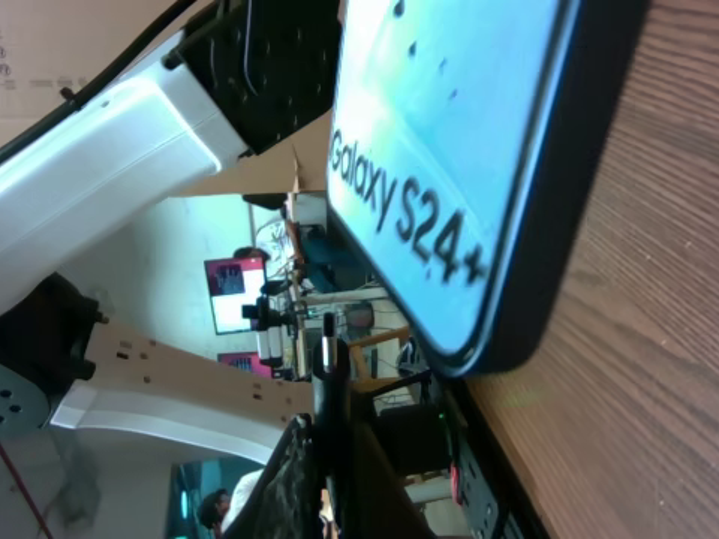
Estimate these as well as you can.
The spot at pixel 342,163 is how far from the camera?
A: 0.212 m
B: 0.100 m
B
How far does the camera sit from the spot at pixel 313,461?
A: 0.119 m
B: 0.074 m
B
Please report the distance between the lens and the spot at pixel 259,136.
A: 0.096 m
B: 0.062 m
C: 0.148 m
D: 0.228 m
D
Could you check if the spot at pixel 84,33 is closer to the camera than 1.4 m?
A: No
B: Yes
B
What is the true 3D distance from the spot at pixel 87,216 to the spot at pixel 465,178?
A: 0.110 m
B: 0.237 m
B
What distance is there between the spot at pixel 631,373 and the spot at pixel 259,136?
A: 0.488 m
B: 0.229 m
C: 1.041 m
B
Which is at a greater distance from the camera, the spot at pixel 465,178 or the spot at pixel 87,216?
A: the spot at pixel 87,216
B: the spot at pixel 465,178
A
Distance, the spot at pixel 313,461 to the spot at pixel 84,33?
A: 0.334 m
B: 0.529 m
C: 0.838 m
C
